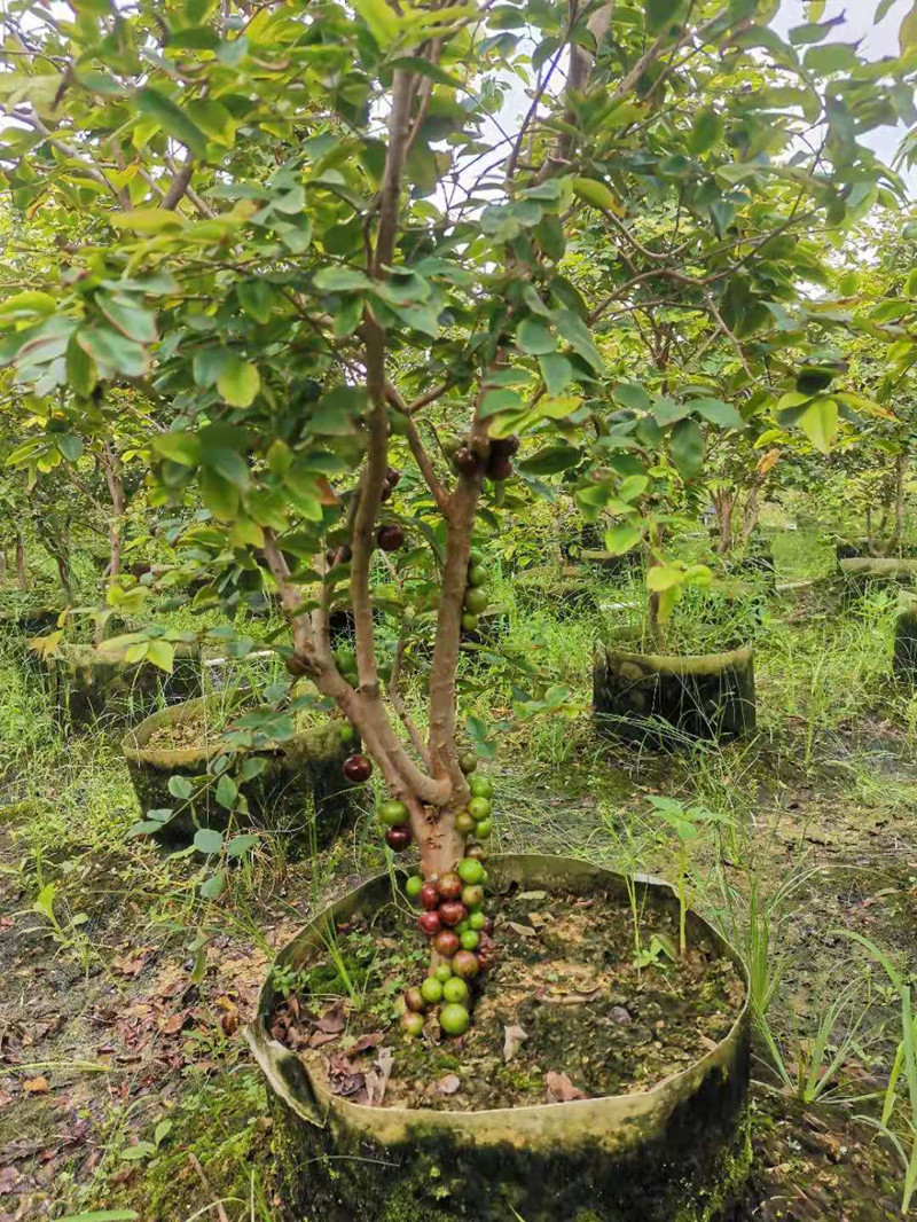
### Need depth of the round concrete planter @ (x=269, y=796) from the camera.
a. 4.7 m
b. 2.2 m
b

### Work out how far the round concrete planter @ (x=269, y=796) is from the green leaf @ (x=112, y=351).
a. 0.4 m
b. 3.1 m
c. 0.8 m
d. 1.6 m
d

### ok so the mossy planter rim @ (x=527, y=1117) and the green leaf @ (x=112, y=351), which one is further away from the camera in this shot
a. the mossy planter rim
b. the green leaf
a

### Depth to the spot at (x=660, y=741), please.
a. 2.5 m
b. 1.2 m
a

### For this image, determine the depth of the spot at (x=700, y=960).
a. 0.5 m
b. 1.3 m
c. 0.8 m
b

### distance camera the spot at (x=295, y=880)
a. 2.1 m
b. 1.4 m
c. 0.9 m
a

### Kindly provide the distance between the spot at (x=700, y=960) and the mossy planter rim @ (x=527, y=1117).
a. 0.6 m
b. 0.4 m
b

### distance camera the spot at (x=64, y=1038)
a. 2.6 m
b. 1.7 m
b

